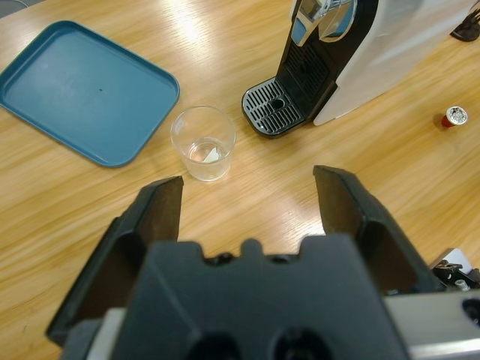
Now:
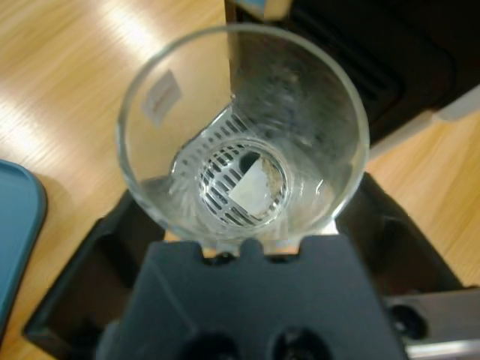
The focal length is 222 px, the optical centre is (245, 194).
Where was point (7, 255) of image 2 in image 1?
[154, 113]
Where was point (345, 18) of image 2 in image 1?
[317, 51]
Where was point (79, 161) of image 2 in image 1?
[196, 84]
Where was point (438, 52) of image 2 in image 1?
[334, 64]
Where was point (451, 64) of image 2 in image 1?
[336, 67]
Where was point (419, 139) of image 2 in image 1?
[359, 122]
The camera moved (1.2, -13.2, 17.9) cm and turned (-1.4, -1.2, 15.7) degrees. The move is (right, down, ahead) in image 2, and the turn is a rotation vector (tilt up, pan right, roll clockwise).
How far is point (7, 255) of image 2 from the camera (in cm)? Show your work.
Same point in image 1: (154, 113)
Lens distortion: too large to triangulate
Depth: about 15.3 cm
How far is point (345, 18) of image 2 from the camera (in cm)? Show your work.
Same point in image 1: (317, 51)
Lens distortion: small
Corrected for the turn = (317, 51) rotated by (1.4, 1.2, -15.7) degrees = (280, 27)
Shift in x = 280 - 345 = -65 px
Pixels from centre = 280 - 245 = 35 px
Depth = (focal length * move right - pixels from centre * move ahead) / shift = (222 * 1.2 - 35 * 17.9) / (-65) = (266.4 - 626.5) / (-65) = -360.1 / (-65) = 5.5 cm
